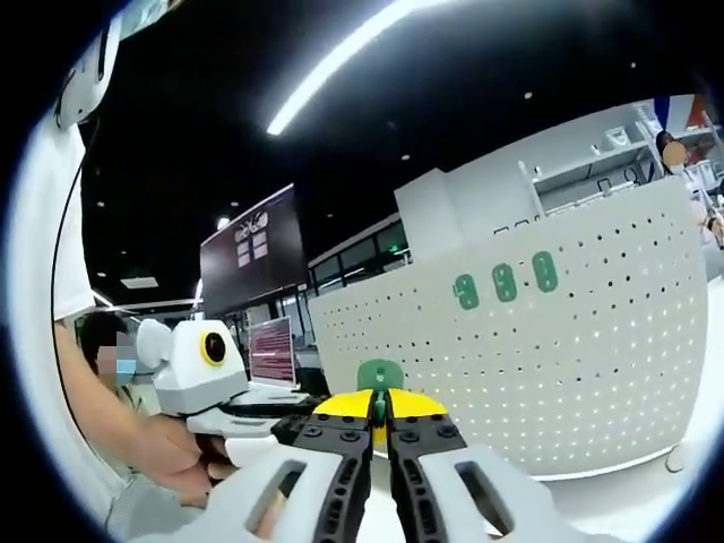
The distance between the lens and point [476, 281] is 10.9 inches.
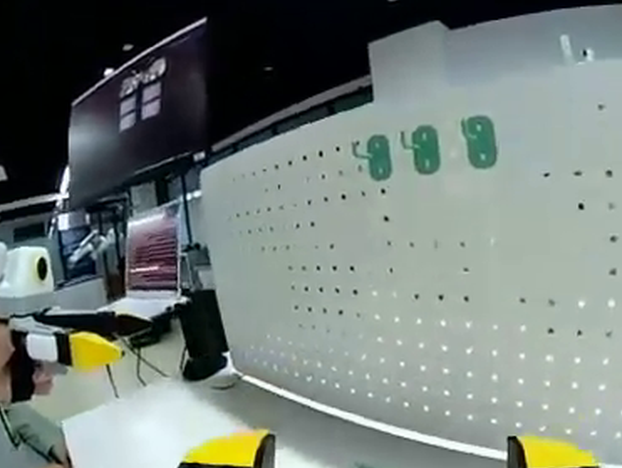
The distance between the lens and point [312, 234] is 16.3 inches.
